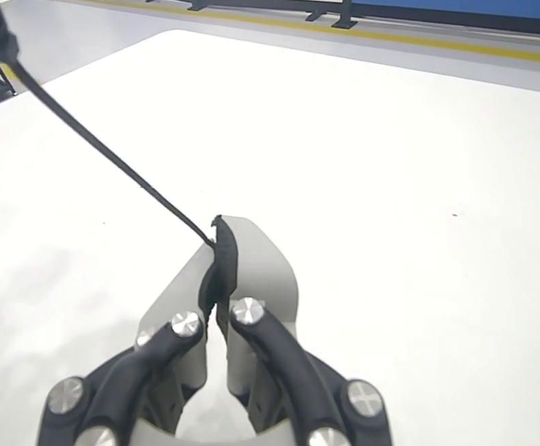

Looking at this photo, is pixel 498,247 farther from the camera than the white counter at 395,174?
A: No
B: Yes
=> A
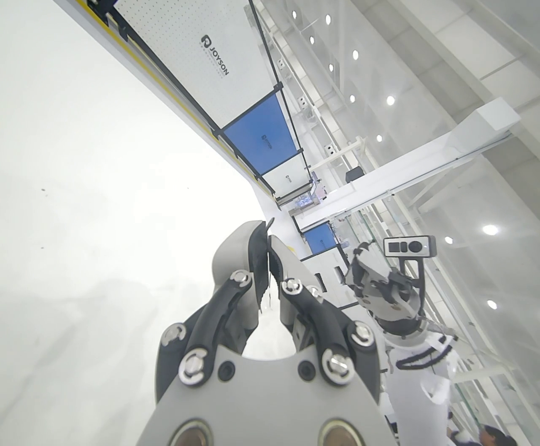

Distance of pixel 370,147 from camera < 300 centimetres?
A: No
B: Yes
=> A
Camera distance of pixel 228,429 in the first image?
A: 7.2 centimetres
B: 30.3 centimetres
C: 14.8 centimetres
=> C
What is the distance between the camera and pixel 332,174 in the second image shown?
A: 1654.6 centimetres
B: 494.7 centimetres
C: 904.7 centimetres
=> B
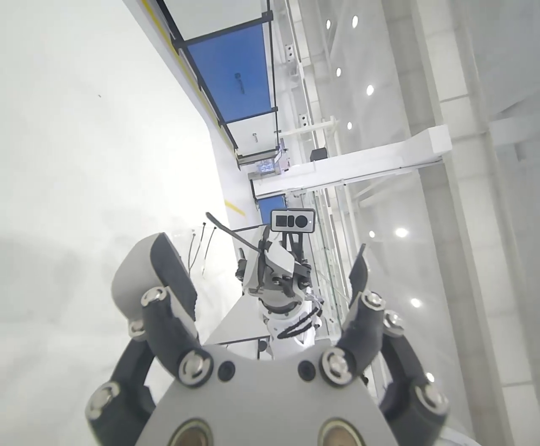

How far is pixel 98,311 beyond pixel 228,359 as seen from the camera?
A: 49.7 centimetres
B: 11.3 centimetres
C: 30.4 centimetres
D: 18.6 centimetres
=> B
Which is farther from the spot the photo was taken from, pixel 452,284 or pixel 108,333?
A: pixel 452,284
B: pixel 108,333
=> A
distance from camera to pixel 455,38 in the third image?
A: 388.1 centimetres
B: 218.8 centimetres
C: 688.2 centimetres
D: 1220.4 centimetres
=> B
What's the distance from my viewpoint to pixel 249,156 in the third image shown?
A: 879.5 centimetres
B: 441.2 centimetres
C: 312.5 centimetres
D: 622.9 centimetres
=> B
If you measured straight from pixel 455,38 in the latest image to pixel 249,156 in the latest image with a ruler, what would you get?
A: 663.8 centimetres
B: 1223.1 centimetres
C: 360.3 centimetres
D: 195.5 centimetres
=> C
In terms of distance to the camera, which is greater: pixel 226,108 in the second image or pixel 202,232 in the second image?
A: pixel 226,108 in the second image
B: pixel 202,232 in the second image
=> A
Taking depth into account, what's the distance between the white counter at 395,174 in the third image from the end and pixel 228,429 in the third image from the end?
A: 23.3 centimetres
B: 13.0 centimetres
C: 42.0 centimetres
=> A
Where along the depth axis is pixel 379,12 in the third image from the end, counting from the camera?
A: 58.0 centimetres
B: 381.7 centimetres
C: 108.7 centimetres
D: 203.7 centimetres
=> D
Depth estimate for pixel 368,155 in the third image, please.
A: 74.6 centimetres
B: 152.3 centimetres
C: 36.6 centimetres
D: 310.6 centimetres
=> D
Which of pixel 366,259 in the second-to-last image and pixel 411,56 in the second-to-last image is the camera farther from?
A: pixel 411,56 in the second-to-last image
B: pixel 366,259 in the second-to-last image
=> A
